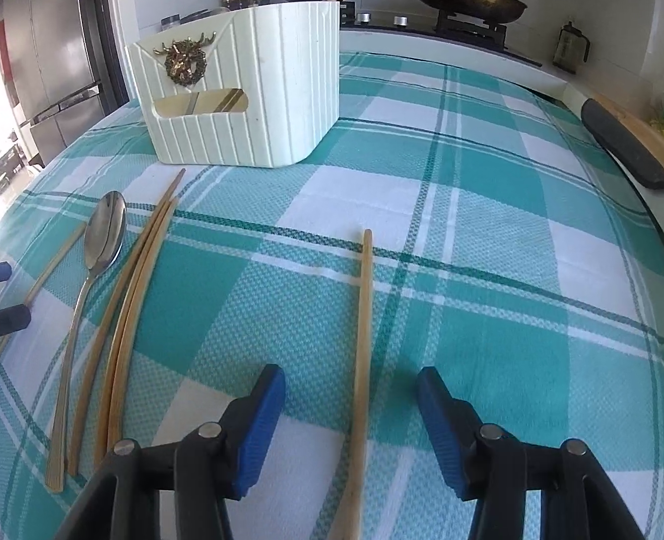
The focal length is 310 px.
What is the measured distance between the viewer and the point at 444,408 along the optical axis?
3.31 inches

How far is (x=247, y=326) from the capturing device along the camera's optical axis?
13.9cm

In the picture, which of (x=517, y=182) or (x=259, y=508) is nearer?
(x=259, y=508)

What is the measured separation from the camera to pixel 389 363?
0.12 metres

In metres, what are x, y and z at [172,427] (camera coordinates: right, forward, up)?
(-0.070, 0.106, -0.066)

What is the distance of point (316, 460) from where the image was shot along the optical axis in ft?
0.33

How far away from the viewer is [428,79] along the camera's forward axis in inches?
15.69

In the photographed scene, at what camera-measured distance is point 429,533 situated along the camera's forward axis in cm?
7.7

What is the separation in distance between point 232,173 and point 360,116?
14.7 cm

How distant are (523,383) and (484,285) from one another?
5.6 cm

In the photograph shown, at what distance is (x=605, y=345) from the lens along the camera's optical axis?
4.63 inches

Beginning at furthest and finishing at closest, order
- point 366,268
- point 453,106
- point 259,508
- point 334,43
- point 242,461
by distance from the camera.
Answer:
point 453,106 → point 334,43 → point 366,268 → point 259,508 → point 242,461

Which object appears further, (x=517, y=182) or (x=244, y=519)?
(x=517, y=182)

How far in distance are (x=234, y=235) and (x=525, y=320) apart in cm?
17.1

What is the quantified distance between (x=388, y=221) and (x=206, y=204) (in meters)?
0.12

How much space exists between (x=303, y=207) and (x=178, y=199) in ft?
0.33

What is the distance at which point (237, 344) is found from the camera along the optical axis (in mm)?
132

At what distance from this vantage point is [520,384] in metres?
0.11

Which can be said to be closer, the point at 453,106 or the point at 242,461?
the point at 242,461

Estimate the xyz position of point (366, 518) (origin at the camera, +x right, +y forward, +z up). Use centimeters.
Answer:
(1.2, 8.4, -9.0)

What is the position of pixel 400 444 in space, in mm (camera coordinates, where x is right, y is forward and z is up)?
(26, 102, -67)

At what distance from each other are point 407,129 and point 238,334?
240 millimetres

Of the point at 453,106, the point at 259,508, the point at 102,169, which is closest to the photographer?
the point at 259,508
